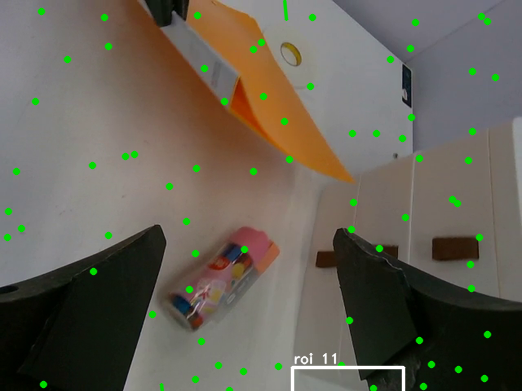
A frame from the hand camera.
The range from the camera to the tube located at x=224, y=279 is 32.1 cm.
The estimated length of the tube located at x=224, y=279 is 12.9 cm.
